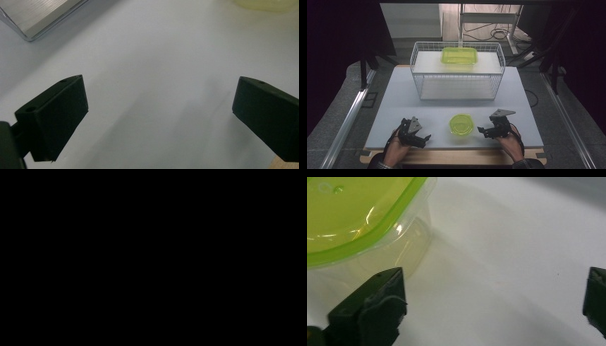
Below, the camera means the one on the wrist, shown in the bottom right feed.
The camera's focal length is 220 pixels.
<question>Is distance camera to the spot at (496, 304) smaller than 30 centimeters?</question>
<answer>yes</answer>
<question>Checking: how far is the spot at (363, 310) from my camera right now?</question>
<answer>6.7 centimeters</answer>
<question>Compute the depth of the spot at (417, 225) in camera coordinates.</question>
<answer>18.7 centimeters</answer>
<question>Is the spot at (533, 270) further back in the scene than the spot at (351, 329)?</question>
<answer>yes</answer>
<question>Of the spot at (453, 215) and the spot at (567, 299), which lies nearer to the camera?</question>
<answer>the spot at (567, 299)</answer>
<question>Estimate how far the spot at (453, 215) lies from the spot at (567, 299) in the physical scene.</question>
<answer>10.9 centimeters</answer>
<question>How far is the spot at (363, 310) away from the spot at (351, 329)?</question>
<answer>0.6 centimeters</answer>
